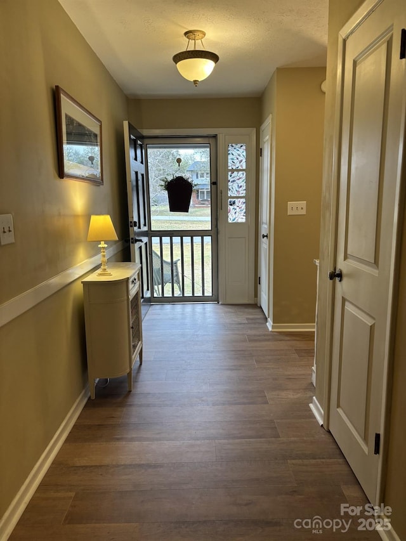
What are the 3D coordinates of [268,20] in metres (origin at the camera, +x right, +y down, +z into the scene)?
(0.43, -1.64, 2.41)

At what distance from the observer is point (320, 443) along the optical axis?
6.41 ft

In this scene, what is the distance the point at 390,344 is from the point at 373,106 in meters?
0.94

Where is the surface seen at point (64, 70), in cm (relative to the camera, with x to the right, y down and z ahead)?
(-83, -119, 218)

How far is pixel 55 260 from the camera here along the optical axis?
199cm

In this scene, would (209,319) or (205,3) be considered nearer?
(205,3)

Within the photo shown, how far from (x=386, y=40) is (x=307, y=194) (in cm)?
212

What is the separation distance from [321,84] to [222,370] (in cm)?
266

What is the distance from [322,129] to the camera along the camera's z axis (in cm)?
338

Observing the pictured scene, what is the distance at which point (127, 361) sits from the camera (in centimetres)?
246

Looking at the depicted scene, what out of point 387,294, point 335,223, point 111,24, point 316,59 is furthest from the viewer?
point 316,59

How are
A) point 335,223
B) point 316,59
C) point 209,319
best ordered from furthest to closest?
point 209,319 → point 316,59 → point 335,223

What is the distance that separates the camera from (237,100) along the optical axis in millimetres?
4184

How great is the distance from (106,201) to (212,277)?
1936mm

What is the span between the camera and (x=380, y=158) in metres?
1.42

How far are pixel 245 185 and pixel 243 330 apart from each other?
173 cm

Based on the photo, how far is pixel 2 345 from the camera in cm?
144

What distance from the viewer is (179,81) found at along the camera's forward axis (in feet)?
11.7

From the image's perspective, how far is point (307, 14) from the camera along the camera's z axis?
2352 millimetres

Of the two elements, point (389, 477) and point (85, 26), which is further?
point (85, 26)

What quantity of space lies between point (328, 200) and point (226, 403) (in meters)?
1.39

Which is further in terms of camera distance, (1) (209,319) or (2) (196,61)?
(1) (209,319)

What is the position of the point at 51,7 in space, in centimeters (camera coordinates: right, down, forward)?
(-83, -143, 199)
